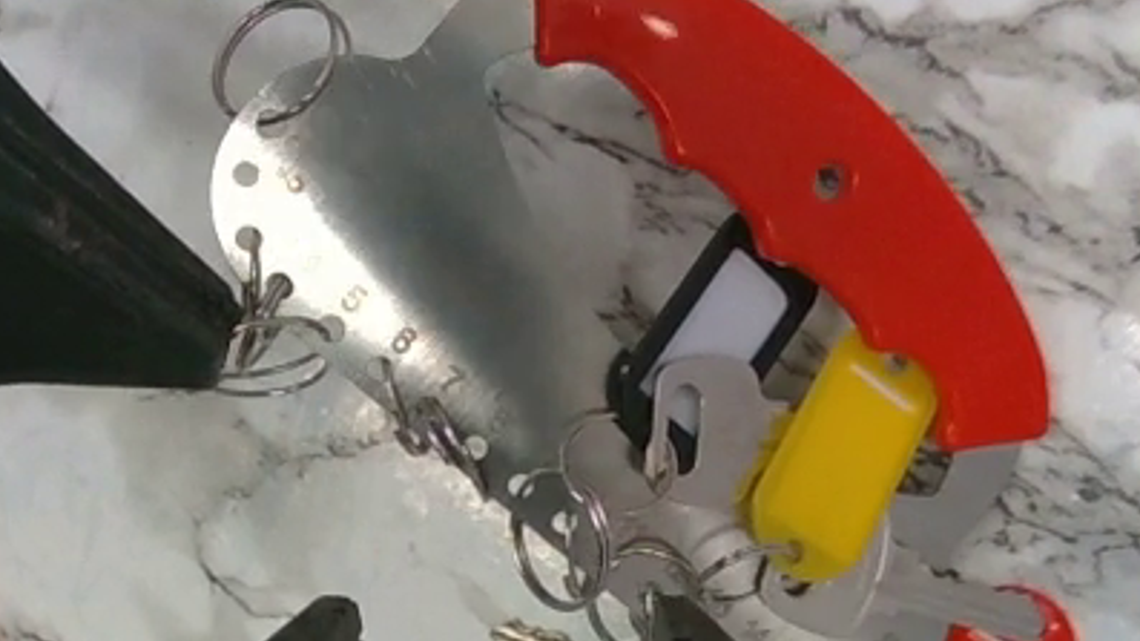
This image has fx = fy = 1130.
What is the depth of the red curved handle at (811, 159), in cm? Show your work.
Actual size ~ 2.6 cm
Edge pixels: (749, 225), (868, 101)
Size in the image = sqrt((868 - 749)**2 + (225 - 101)**2) = 172 px
Depth = focal length * actual size / size in the image = 1130 * 2.6 / 172 = 17.1 cm
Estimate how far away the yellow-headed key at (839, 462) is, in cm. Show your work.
Actual size ~ 2.1 cm
Edge pixels: (784, 432), (895, 493)
Size in the image = sqrt((895 - 784)**2 + (493 - 432)**2) = 127 px
Depth = focal length * actual size / size in the image = 1130 * 2.1 / 127 = 18.7 cm
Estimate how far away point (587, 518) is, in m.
0.189
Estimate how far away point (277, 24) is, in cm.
24.2
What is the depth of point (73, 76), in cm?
26.0
